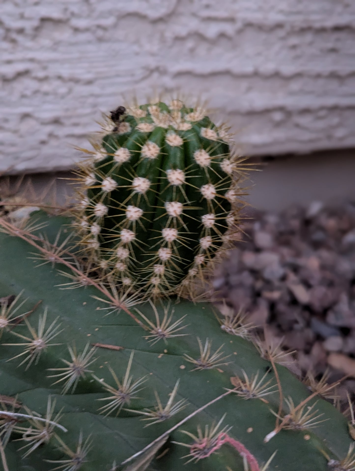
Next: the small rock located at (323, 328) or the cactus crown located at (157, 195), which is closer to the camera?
cactus crown

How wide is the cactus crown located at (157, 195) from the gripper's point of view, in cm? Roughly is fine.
7

